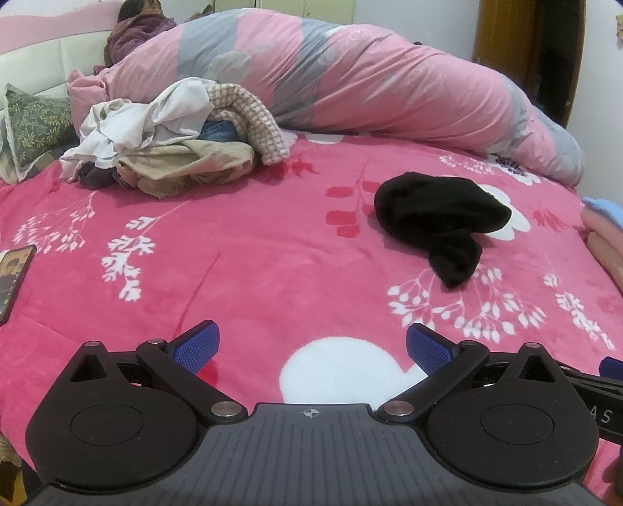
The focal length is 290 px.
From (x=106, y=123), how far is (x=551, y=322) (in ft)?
2.72

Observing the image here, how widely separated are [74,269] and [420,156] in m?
0.73

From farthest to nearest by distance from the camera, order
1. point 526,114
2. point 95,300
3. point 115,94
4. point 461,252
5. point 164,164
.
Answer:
point 526,114 > point 115,94 > point 164,164 > point 461,252 > point 95,300

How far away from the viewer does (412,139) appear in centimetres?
72.2

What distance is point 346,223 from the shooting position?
1.354ft

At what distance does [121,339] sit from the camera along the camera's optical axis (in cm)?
21.6

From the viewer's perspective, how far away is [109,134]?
425 millimetres

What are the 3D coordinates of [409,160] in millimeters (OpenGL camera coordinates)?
(227, 227, -635)

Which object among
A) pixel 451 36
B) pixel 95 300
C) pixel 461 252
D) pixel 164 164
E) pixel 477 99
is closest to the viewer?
pixel 95 300

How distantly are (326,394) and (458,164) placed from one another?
67.6 centimetres

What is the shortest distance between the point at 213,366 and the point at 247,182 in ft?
1.16

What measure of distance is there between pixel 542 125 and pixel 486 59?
1.45 metres

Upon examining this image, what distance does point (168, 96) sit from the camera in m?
0.37

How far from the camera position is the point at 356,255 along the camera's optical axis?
0.35 metres

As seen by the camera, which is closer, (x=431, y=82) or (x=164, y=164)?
(x=164, y=164)

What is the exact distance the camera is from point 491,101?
1.987 ft

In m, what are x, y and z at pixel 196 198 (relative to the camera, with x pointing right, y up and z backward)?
(-0.186, 0.093, -0.435)

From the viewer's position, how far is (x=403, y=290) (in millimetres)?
310

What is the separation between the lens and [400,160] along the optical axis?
2.044 feet

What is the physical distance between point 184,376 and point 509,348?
301mm

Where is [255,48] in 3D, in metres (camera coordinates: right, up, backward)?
(-0.127, 0.458, -0.516)

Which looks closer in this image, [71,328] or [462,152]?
[71,328]
